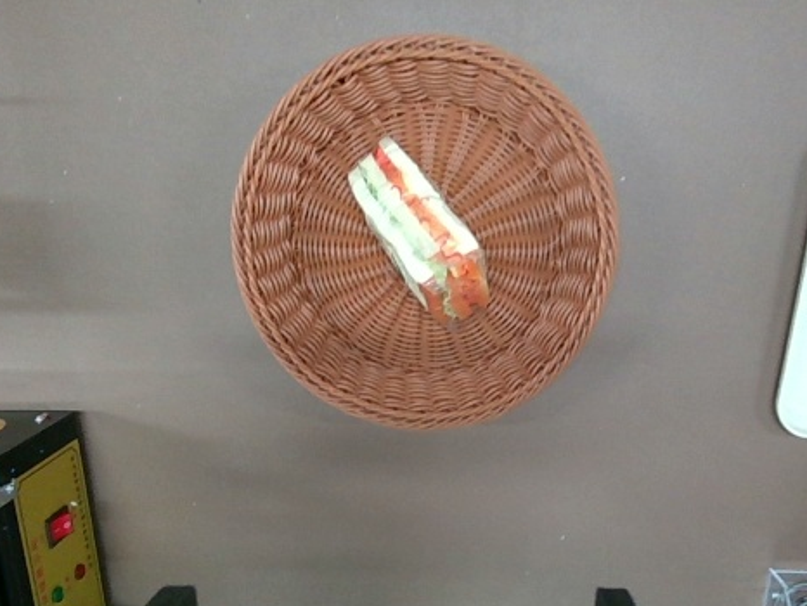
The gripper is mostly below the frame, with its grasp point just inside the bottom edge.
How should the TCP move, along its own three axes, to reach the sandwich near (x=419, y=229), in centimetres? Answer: Left: 0.8 cm, up: 10.6 cm, forward: 31.8 cm.
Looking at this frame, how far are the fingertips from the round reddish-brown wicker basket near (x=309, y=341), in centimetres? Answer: 41.4 cm.
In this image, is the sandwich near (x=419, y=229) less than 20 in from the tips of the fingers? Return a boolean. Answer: True
